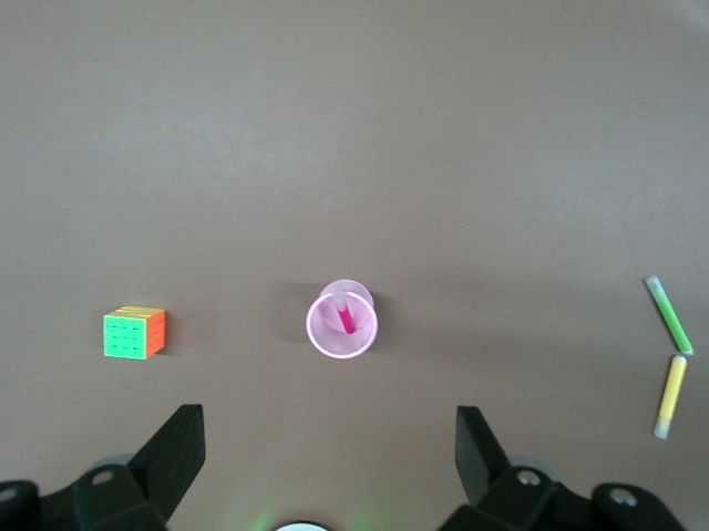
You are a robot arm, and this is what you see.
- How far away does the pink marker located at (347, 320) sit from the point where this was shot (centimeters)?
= 59.1
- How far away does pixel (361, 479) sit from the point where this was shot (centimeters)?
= 68.8
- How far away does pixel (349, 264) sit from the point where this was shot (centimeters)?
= 63.7
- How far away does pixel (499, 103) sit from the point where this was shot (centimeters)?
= 59.7
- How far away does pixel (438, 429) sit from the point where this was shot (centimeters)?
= 67.2
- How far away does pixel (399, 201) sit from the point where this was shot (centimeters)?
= 62.1
